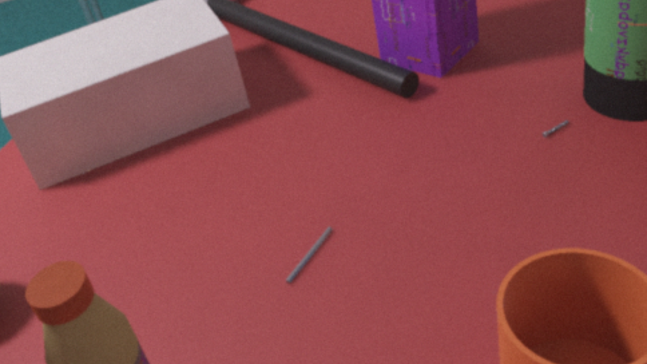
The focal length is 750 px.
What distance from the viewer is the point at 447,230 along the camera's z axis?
55.1cm

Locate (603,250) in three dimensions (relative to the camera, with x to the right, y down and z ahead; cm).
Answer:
(18.5, 4.5, 51.4)

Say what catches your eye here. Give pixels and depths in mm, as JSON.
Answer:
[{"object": "hammer", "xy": [308, 40], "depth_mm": 746}, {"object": "mug", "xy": [580, 332], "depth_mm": 457}]

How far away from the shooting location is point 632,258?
505 millimetres

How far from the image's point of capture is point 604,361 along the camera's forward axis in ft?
1.471

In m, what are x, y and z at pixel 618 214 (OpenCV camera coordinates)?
(0.204, 0.022, 0.536)

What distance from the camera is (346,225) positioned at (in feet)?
1.877

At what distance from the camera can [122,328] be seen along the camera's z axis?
38.7cm

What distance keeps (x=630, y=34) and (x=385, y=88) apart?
0.212 m

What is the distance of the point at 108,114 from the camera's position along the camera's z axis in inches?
25.86

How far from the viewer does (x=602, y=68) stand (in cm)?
59.2

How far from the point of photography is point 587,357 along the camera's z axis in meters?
0.452
